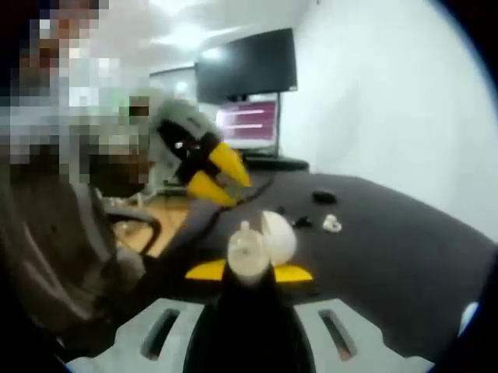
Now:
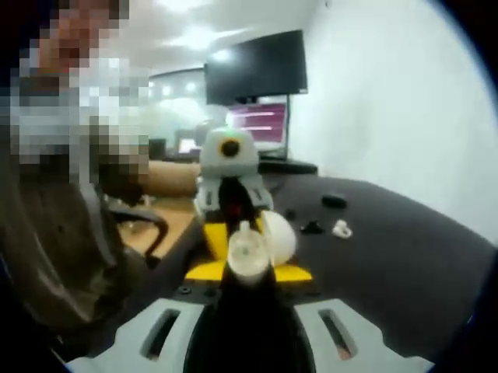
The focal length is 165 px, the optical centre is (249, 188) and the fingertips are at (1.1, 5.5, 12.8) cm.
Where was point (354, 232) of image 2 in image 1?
[344, 227]
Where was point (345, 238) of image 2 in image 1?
[335, 233]
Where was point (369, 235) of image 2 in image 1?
[361, 230]
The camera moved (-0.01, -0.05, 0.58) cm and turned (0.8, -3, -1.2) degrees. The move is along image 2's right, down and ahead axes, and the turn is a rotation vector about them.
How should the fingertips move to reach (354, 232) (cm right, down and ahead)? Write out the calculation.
Match in image 1: (344, 227)
Lens distortion: too large to triangulate
Estimated depth ≈ 20.2 cm
Right of the camera ≈ 15.5 cm
Down from the camera ≈ 6.7 cm
Offset = (right, down, depth) - fingertips = (15.5, 6.7, 20.2) - (1.1, 5.5, 12.8) = (14.4, 1.2, 7.4) cm
If I closed now, would that point be between the fingertips? no
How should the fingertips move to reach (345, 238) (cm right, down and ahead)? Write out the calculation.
Match in image 1: (335, 233)
Lens distortion: too large to triangulate
Estimated depth ≈ 18.6 cm
Right of the camera ≈ 12.8 cm
Down from the camera ≈ 6.8 cm
Offset = (right, down, depth) - fingertips = (12.8, 6.8, 18.6) - (1.1, 5.5, 12.8) = (11.7, 1.3, 5.8) cm
If I closed now, would that point be between the fingertips? no
